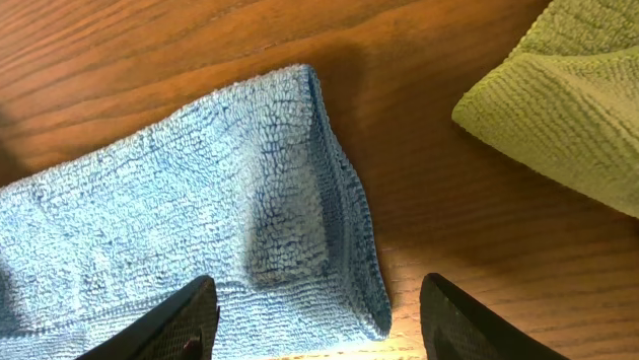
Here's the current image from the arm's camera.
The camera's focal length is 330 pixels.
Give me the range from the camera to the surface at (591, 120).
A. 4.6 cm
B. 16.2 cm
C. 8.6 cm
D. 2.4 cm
C. 8.6 cm
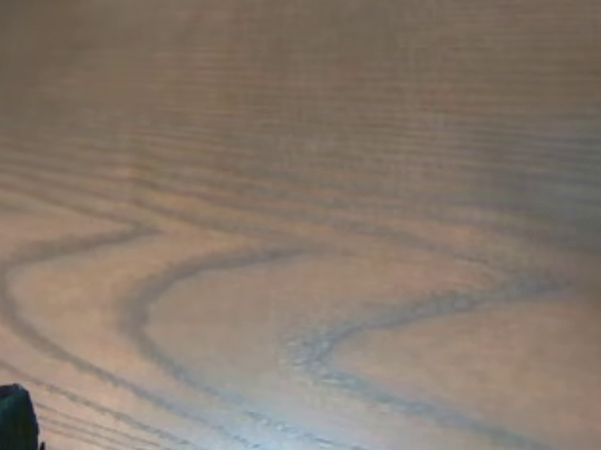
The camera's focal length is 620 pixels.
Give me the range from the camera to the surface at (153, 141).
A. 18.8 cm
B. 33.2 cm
B. 33.2 cm
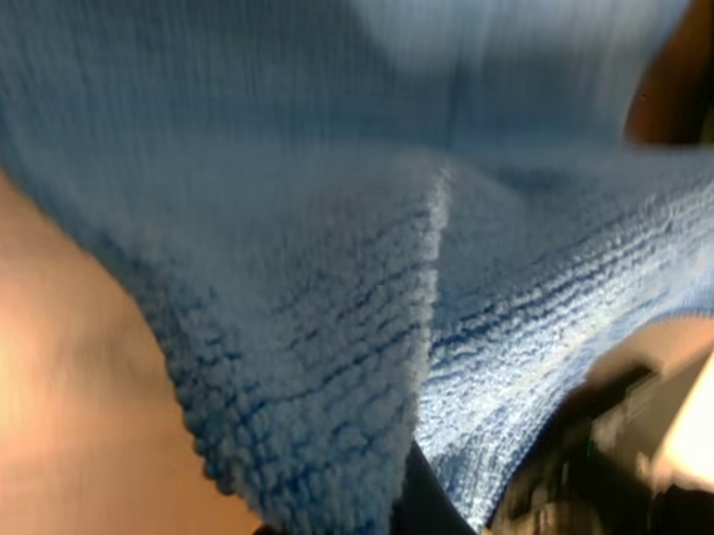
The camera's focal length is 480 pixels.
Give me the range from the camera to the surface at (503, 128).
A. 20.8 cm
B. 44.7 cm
A. 20.8 cm
